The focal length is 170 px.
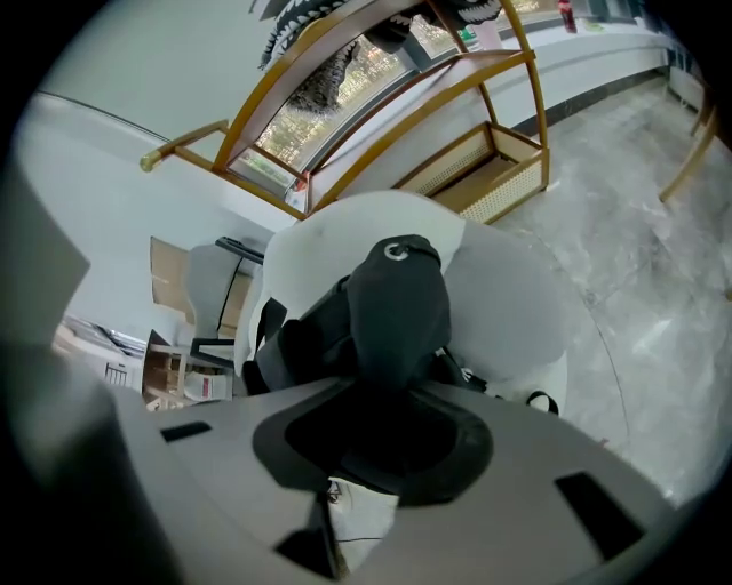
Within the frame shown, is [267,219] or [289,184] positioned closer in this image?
[267,219]

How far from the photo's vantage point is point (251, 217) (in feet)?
1.93

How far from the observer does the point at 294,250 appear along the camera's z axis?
0.36m

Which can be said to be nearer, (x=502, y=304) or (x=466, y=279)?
(x=502, y=304)

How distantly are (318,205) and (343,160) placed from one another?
0.19 m

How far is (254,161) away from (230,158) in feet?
2.26

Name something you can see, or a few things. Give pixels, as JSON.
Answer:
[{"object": "backpack", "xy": [396, 307]}]

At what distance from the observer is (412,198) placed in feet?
0.86

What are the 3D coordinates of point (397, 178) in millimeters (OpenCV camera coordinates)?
(107, -430, 592)

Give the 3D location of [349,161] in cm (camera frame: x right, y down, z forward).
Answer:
(-5.0, -31.7, 36.5)

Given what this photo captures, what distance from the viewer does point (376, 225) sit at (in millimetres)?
295

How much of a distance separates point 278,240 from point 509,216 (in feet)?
2.28

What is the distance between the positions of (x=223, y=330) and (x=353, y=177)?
1490 mm

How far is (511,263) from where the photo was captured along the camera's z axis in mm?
213

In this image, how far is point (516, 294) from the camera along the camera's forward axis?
0.665ft

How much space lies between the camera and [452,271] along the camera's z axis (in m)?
0.27

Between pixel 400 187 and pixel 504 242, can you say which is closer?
pixel 504 242

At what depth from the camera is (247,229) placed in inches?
24.10
